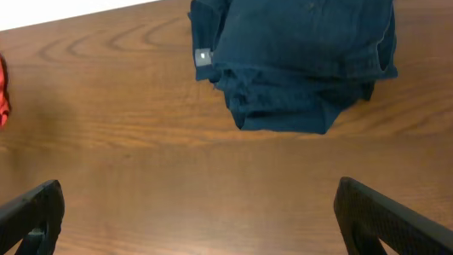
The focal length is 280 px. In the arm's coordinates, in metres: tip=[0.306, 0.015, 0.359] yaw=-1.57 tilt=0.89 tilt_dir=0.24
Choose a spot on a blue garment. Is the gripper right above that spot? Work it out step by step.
Blue garment: pixel (295, 36)
Spot straight below the gripper: (265, 221)
Gap right in the image ≈ 0.074 m
Gap up in the image ≈ 0.257 m
Image right, in the arm's axes = (cos(yaw), sin(yaw)) = (cos(-1.57), sin(-1.57)) = (0.001, -1.000)
Image up, in the arm's axes = (-sin(yaw), cos(yaw)) = (1.000, 0.001)
Move = gap right × image right + gap up × image up = 0.074 × (0.001, -1.000) + 0.257 × (1.000, 0.001) = (0.257, -0.074) m
Target = tip + move = (0.306, 0.015) + (0.257, -0.074) = (0.563, -0.059) m
Length of the move = √(0.257² + (-0.074)²) = 0.267 m
Lined up (within 0.02 m)? 0.267 ≥ 0.02, so no
